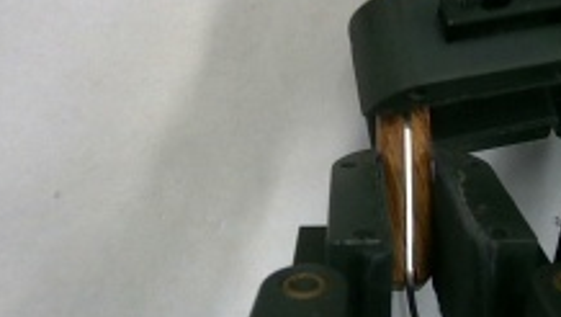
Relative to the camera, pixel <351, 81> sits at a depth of 17.4 cm.
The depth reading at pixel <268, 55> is 17.1 cm.
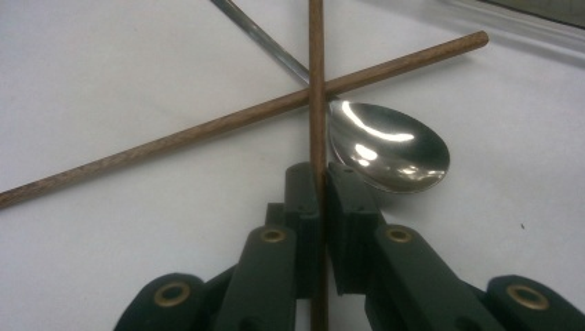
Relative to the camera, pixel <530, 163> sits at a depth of 12.0 cm.
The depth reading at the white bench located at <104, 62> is 15.1 cm.
